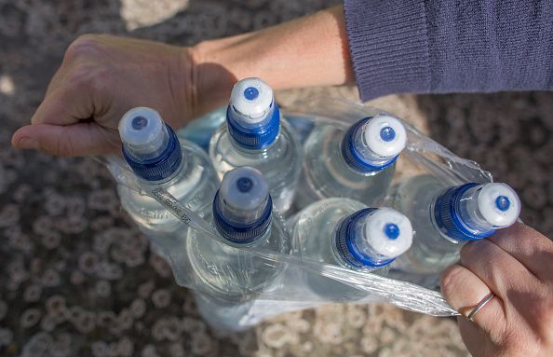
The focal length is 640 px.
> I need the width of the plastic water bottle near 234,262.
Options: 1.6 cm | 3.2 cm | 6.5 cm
6.5 cm
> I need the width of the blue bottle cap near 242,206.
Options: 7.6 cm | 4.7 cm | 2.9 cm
2.9 cm
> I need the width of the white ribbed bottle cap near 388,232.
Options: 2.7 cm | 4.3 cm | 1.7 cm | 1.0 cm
2.7 cm
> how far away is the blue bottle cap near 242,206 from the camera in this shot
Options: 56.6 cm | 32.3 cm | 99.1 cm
32.3 cm
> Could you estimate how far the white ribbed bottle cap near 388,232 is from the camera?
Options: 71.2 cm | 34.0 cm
34.0 cm
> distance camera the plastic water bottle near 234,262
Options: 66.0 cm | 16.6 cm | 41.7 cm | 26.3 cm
41.7 cm
